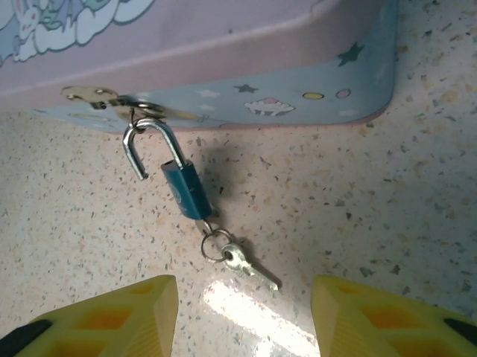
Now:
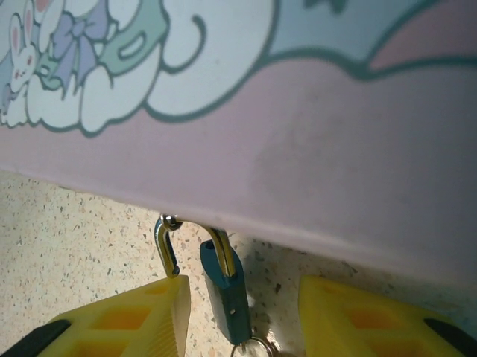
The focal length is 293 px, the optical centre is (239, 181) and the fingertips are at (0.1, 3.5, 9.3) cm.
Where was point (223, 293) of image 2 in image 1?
[181, 173]
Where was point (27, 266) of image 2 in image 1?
[15, 232]
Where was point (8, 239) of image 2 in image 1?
out of view
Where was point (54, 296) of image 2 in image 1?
[44, 249]
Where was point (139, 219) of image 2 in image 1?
[115, 167]
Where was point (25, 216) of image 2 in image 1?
[9, 189]
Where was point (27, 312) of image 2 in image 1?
[19, 270]
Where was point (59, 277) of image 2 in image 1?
[47, 232]
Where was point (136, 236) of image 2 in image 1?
[114, 180]
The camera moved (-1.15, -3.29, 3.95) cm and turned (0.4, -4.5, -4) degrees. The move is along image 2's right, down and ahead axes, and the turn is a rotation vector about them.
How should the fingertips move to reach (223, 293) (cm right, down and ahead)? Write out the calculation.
In image 1: (181, 173)
Lens distortion: small
Corrected for the turn = (181, 173) rotated by (-0.4, 4.5, 4) degrees = (205, 172)
Shift in y = 172 - 293 = -121 px
Pixels from centre = 172 - 181 = -9 px
Depth = (focal length · move down - pixels from centre · move ahead) / shift = (293 · (-3.29) - (-9) · 3.95) / (-121) = (-963.97 - (-35.55)) / (-121) = -928.42 / (-121) = 7.7 cm
Right of the camera = (x - centre x) · depth / focal length = (223 - 239) · 7.7 / 293 = -0.4 cm
Down from the camera = (y - centre y) · depth / focal length = (293 - 181) · 7.7 / 293 = 2.9 cm
From the fingertips = (right, down, depth) - fingertips = (-0.4, 2.9, 7.7) - (0.1, 3.5, 9.3) = (-0.5, -0.6, -1.6) cm
If I closed now, would that point be between the fingertips? maybe
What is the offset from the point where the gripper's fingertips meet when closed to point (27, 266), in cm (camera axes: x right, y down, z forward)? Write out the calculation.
In image 1: (15, 232)
Lens distortion: small
Corrected for the turn = (15, 232) rotated by (-0.4, 4.5, 4) degrees = (46, 217)
Shift in y = 217 - 266 = -49 px
Pixels from centre = 217 - 181 = 36 px
Depth = (focal length · move down - pixels from centre · move ahead) / shift = (293 · (-3.29) - 36 · 3.95) / (-49) = (-963.97 - 142.2) / (-49) = -1106.17 / (-49) = 22.6 cm
Right of the camera ≈ -16.6 cm
Down from the camera ≈ 6.7 cm
From the fingertips = (right, down, depth) - fingertips = (-16.6, 6.7, 22.6) - (0.1, 3.5, 9.3) = (-16.7, 3.2, 13.3) cm
If I closed now, would that point be between the fingertips? no
